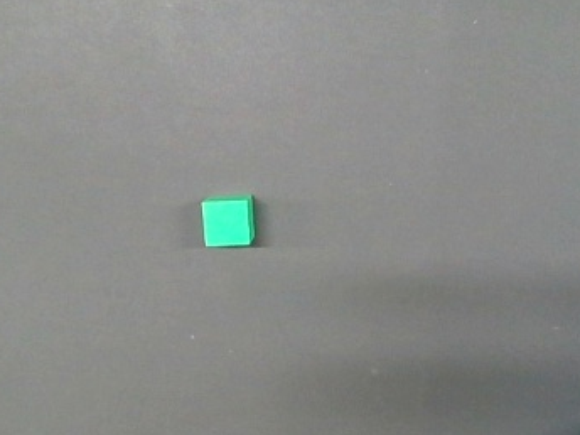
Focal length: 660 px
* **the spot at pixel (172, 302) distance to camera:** 556 mm
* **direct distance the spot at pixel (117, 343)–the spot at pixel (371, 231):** 240 mm
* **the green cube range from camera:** 519 mm
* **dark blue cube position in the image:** not found
